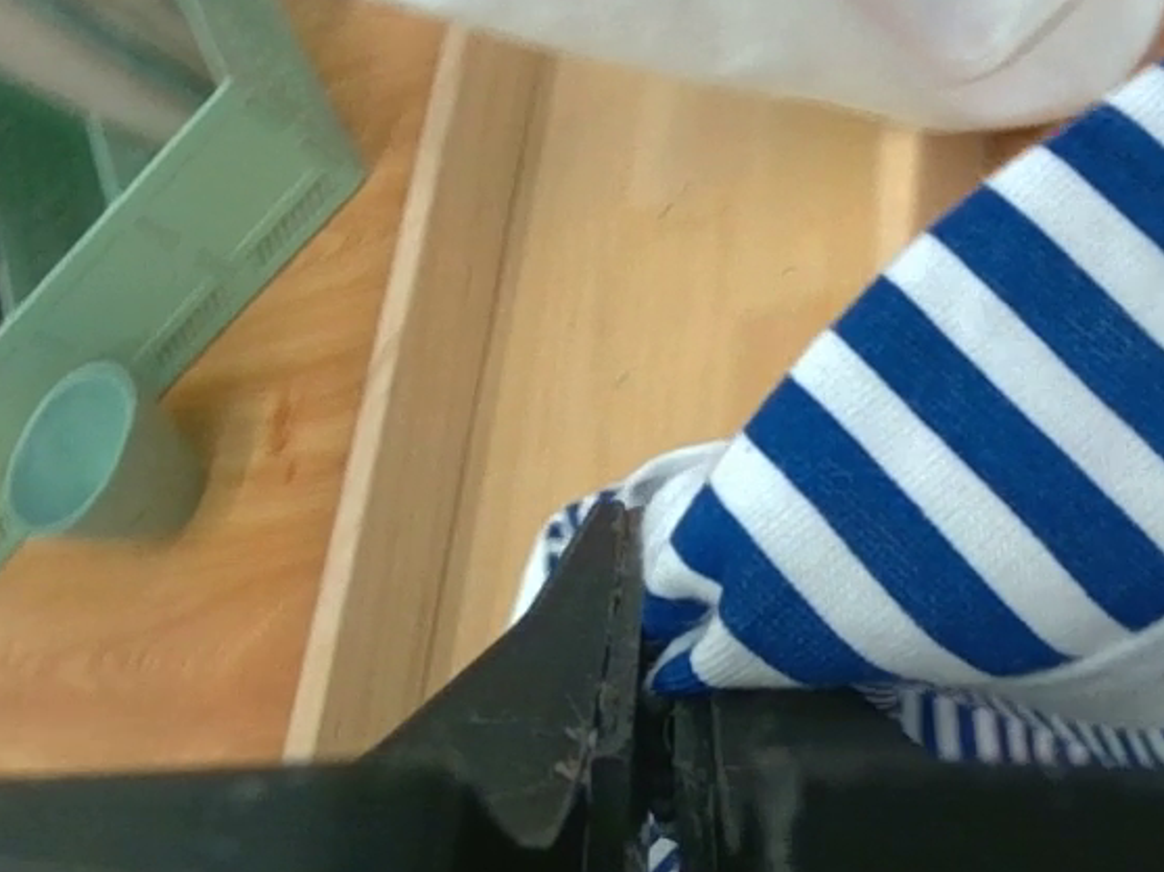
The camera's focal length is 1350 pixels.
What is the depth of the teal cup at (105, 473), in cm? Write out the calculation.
Real size: about 8.6 cm
Opposite edges: (101, 539), (112, 361)
Size in pixels = sqrt((112 - 101)^2 + (539 - 361)^2) = 178 px
Depth = focal length * real size / size in pixels = 1350 * 8.6 / 178 = 65.2 cm
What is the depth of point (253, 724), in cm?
56.7
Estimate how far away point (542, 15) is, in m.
0.341
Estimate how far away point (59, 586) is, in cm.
69.6
